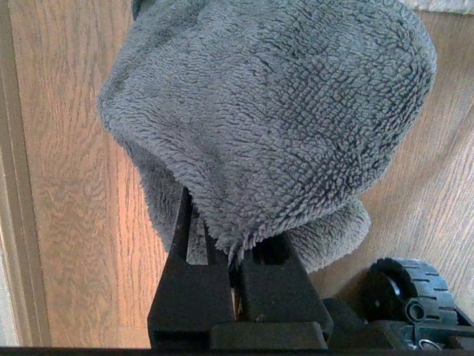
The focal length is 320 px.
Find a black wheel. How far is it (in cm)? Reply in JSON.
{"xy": [408, 295], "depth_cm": 44.4}
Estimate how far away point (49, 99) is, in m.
0.45
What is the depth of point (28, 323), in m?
0.59
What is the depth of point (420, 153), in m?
0.48
